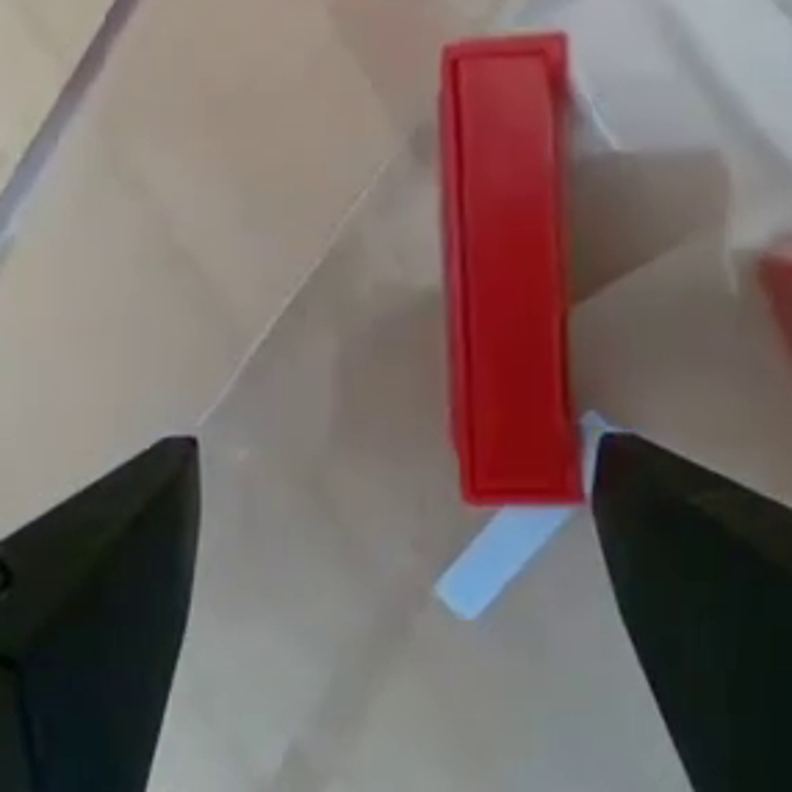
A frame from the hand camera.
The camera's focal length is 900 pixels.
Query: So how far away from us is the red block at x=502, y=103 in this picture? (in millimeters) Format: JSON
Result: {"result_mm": 123}
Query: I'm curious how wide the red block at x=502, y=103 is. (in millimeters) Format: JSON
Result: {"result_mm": 16}
